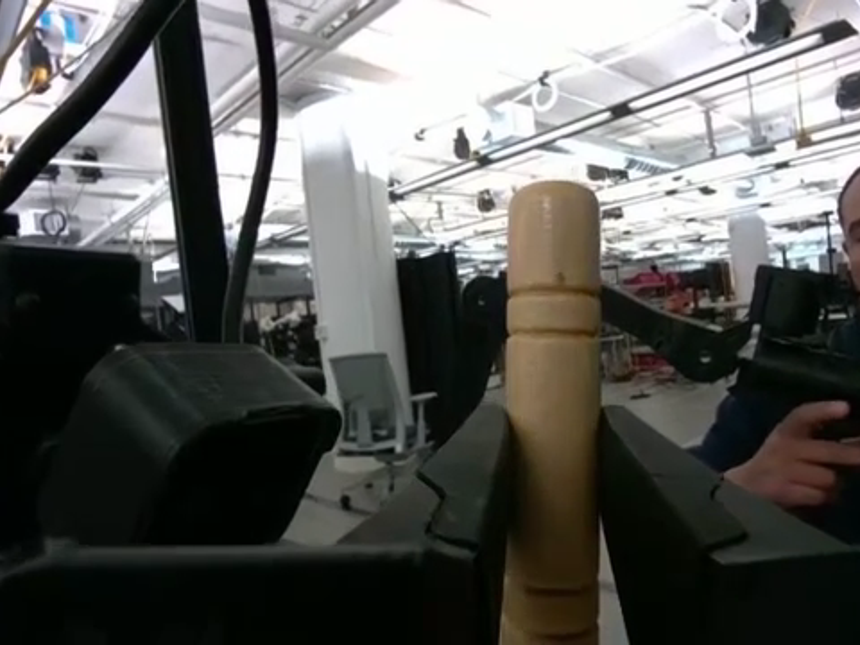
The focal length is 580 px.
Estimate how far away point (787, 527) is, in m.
0.06
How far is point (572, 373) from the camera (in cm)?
9.8
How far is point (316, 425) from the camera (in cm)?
14.8
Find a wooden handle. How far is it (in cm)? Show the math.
Location: (552, 271)
Edge pixels: (508, 412), (598, 413)
Size in the image = √((598 - 508)² + (413 - 412)²) = 90 px
Actual size ≈ 1.5 cm
Distance from the camera = focal length · actual size / size in the image = 580 · 1.5 / 90 = 9.7 cm
